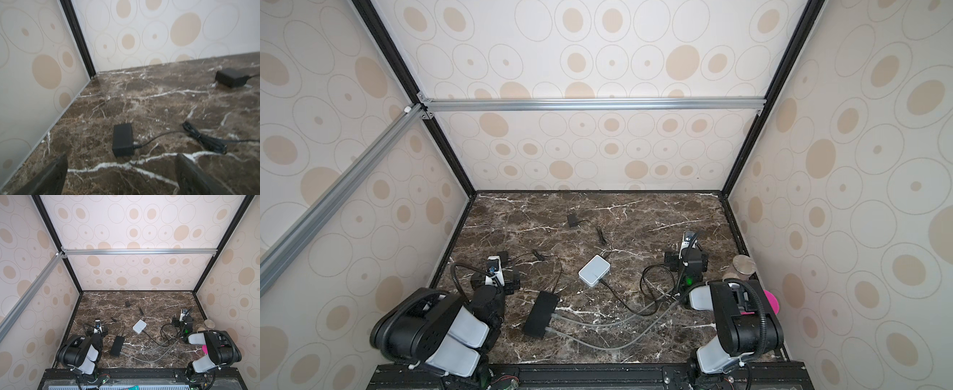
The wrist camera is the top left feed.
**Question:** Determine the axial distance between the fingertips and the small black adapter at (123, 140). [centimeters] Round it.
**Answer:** 8 cm ahead.

